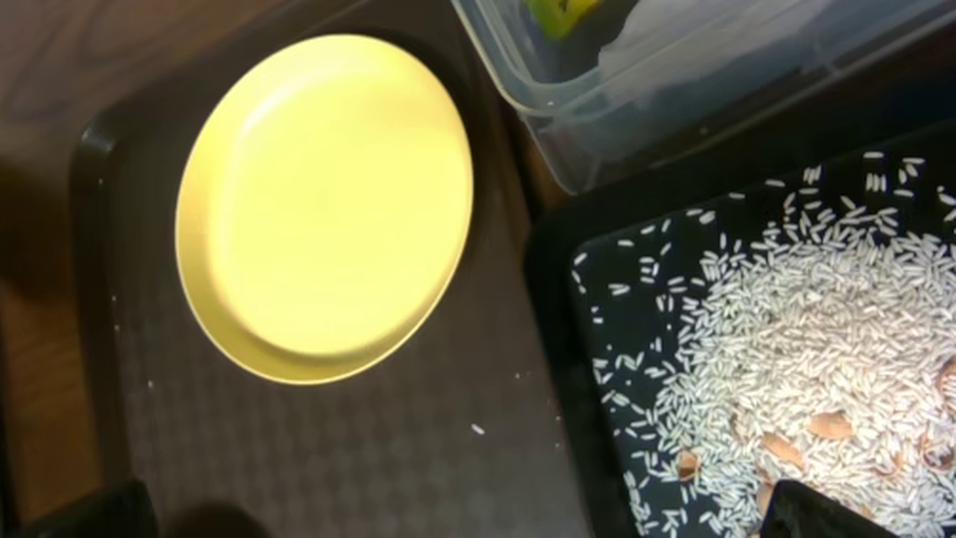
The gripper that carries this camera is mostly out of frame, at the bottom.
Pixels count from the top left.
Operator: I'd like the distance from the camera to the yellow plate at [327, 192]. Tell me briefly.
Robot: Approximately 0.336 m.
Operator: Do you need to move left to be aligned with the yellow plate?
Robot: yep
Operator: Project the fingertip-to-black tray at [753, 158] vector onto the approach axis: how long is it? Tell me briefly.
Robot: 0.187 m or so.
Operator: Check: the black tray at [753, 158] lies to the left of the end effector?
Robot: nope
Operator: What's the image-vertical offset of the black tray at [753, 158] from the gripper's line in the wrist camera? Tell me briefly.
Robot: Move 0.022 m up.
